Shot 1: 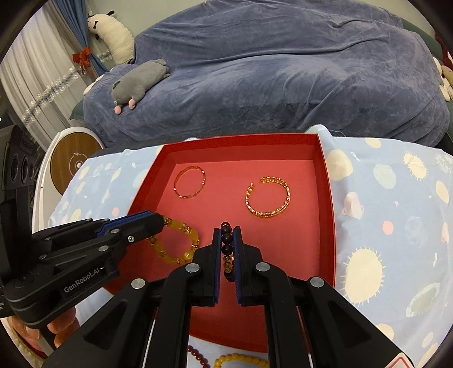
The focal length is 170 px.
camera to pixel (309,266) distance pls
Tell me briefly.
The distance from the camera to pixel (309,266) is 6.3 inches.
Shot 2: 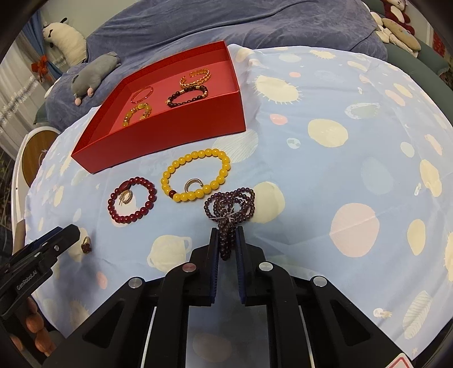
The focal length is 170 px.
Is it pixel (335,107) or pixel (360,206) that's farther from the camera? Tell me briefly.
As for pixel (335,107) and pixel (360,206), the farther away is pixel (335,107).
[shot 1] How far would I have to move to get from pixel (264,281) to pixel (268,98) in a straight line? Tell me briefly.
The 3D distance between pixel (264,281) and pixel (268,98) comes to 27.0 inches.
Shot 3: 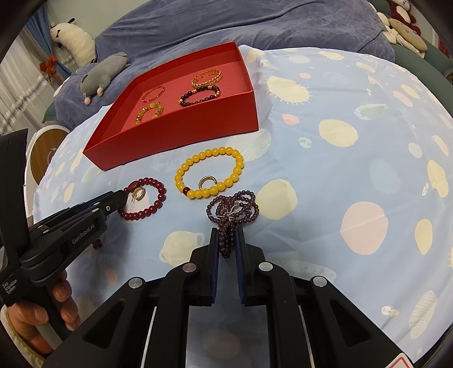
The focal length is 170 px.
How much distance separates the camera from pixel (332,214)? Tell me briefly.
Pixel (332,214) lies at roughly 4.7 inches from the camera.
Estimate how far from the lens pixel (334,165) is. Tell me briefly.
The camera is separated from pixel (334,165) by 5.5 inches.
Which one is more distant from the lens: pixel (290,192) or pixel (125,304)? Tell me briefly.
Depth comparison of pixel (290,192) and pixel (125,304): the farther is pixel (290,192).
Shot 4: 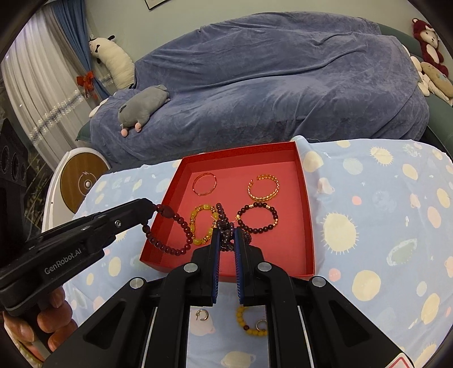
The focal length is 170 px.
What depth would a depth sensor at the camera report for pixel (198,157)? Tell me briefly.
Looking through the camera, pixel (198,157) is about 14.6 inches away.
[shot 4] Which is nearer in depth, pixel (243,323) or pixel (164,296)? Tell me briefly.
Between pixel (164,296) and pixel (243,323), the nearer to the camera turns out to be pixel (164,296).
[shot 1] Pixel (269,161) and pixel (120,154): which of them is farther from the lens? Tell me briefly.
Between pixel (269,161) and pixel (120,154), the more distant from the lens is pixel (120,154).
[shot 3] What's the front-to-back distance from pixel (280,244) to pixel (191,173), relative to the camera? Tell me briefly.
The difference in camera distance, pixel (191,173) minus pixel (280,244), is 2.1 inches.
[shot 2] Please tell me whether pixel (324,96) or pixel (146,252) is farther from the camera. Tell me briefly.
For pixel (324,96) versus pixel (146,252), the deeper object is pixel (324,96).
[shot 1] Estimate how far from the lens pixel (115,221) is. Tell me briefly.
Seen from the camera, pixel (115,221) lies at a depth of 5.1 inches.
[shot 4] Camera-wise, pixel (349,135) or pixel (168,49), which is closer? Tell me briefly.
Depth-wise, of pixel (349,135) and pixel (168,49), the nearer is pixel (349,135).
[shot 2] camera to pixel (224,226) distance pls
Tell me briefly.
Measured from the camera, pixel (224,226) is 5.2 inches away.
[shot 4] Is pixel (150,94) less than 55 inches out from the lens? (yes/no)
Yes.
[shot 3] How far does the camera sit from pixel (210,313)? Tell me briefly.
The camera is separated from pixel (210,313) by 4.2 inches.
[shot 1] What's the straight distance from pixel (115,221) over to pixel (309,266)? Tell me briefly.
The distance of pixel (115,221) from pixel (309,266) is about 7.7 inches.
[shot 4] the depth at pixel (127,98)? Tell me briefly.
The distance from the camera to pixel (127,98) is 44.9 inches.
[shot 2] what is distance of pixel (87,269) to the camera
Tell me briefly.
The distance between the lens and pixel (87,269) is 5.5 inches.
